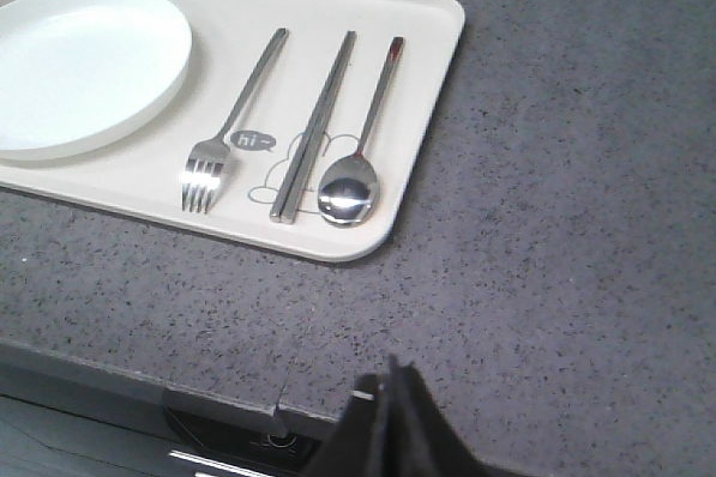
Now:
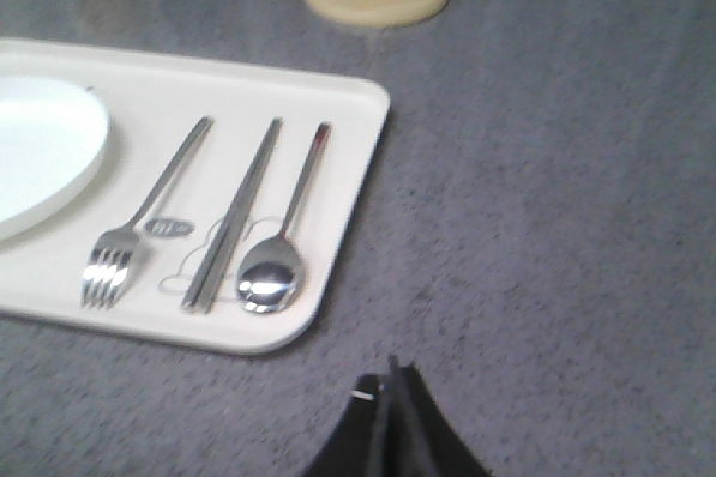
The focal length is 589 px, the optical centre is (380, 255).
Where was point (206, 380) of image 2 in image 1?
[295, 281]
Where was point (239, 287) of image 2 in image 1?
[320, 200]
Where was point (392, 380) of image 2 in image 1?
on the gripper
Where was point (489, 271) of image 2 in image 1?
[558, 196]
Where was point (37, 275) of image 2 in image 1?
[140, 179]
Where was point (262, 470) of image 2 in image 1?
[343, 363]
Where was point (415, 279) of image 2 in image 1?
[485, 201]
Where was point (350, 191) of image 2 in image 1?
[425, 110]
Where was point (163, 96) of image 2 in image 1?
[243, 4]
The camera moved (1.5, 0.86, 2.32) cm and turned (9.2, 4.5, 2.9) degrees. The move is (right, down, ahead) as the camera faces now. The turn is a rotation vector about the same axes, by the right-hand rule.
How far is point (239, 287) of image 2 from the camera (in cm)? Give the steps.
Same point in image 1: (320, 200)
Lens distortion: small
With the camera's turn undone = (320, 200) rotated by (-9.2, -4.5, -2.9) degrees = (273, 299)
Shift in x = 273 - 239 = 34 px
Pixels from centre = 273 - 380 = -107 px
Depth = (focal length * move right - pixels from centre * move ahead) / shift = (589 * 1.5 - (-107) * 2.32) / 34 = (883.5 - (-248.24)) / 34 = 1131.74 / 34 = 33.3 cm
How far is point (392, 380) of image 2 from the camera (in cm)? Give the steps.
Same point in image 1: it moves with the camera, so can't triangulate
Depth by eye ≈ 10.8 cm
